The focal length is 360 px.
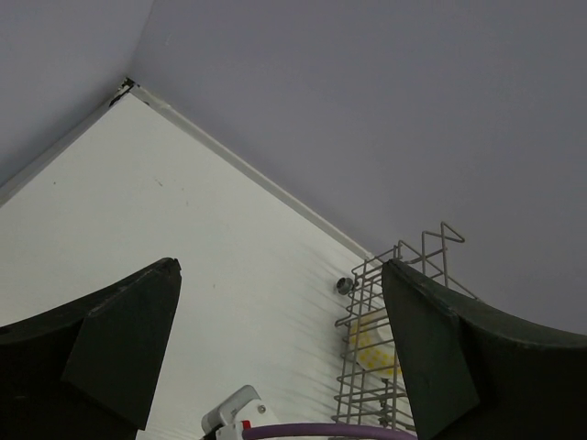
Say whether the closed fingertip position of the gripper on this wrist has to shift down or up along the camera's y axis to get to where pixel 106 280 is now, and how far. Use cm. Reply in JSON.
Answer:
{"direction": "down", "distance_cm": 5.4}

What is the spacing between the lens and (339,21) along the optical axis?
1.657 ft

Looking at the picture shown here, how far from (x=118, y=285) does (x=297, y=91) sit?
0.544 meters

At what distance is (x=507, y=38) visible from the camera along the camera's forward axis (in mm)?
474

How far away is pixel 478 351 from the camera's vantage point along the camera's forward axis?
0.072 meters

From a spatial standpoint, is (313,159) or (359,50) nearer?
(359,50)

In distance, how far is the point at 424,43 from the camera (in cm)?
50.1

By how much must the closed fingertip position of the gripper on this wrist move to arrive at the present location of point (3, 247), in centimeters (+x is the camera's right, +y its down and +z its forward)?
(-32.9, 1.0, 25.7)

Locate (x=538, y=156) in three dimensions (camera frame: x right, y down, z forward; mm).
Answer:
(394, -112, 577)

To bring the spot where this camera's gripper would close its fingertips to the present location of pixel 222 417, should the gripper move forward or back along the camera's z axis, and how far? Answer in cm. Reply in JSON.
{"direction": "forward", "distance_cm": 8.7}

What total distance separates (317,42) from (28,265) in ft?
1.588

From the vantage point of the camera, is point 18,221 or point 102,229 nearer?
point 18,221

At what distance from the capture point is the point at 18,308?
0.389m

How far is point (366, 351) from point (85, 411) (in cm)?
55.1

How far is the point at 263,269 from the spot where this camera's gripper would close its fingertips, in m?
0.477

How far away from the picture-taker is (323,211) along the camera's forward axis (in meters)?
0.773

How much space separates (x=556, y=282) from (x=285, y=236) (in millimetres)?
593

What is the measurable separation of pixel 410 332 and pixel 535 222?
0.691 m

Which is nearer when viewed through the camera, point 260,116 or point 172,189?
point 172,189

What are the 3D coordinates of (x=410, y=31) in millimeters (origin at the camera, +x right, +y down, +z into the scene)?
(159, -269, 495)

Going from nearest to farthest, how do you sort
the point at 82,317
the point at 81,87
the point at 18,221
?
the point at 82,317 → the point at 18,221 → the point at 81,87

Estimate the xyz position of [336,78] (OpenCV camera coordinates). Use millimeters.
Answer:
(63, -232, 564)

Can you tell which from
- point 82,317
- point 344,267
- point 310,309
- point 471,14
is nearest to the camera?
point 82,317

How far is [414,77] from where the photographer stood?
53.6 cm

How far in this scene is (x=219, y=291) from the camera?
54.9 centimetres

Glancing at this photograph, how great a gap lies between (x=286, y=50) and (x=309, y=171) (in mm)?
230

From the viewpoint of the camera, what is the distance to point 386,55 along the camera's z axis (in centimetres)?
52.3
